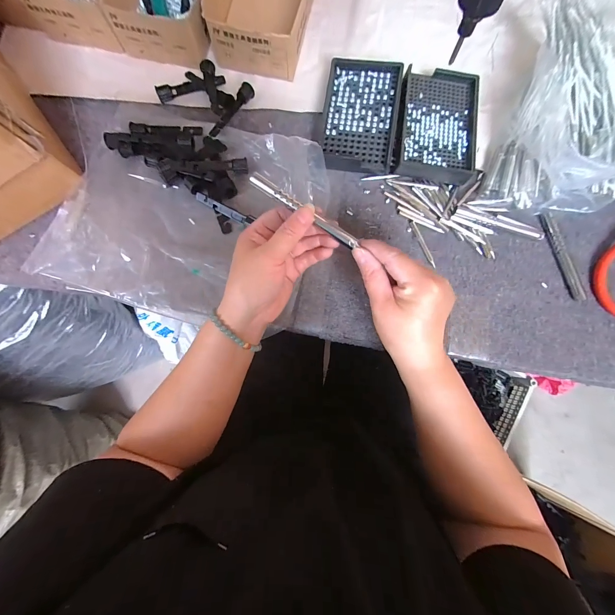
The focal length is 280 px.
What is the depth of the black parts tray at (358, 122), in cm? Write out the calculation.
Edges: (367, 60), (352, 172)
True span ~ 13.8 cm
Apparent span = sqrt((367 - 352)**2 + (172 - 60)**2) = 113 px
Distance from the camera = focal length * true span / apparent span = 280 * 13.8 / 113 = 34.2 cm
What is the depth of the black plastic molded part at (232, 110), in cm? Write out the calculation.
Edges: (250, 84), (214, 137)
True span ~ 7.9 cm
Apparent span = sqrt((250 - 214)**2 + (137 - 84)**2) = 64 px
Distance from the camera = focal length * true span / apparent span = 280 * 7.9 / 64 = 34.6 cm
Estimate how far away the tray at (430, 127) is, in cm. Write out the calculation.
Edges: (436, 68), (436, 183)
True span ~ 13.9 cm
Apparent span = 183 - 68 = 115 px
Distance from the camera = focal length * true span / apparent span = 280 * 13.9 / 115 = 33.8 cm
